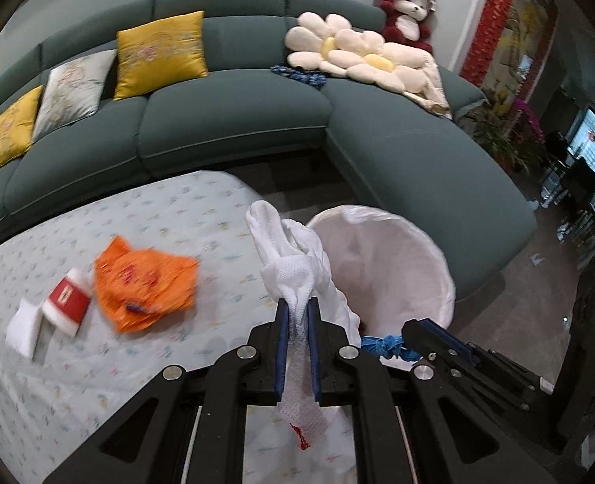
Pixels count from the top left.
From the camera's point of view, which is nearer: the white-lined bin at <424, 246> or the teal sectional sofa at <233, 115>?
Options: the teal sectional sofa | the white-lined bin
the white-lined bin

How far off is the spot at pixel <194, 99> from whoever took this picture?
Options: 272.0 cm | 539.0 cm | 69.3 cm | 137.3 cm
69.3 cm

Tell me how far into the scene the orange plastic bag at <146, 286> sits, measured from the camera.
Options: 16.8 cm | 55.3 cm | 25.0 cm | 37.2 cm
25.0 cm

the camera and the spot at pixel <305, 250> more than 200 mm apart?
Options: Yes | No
No

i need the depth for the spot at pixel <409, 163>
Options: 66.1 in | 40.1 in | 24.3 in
24.3 in

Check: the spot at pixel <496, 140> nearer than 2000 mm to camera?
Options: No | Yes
Yes

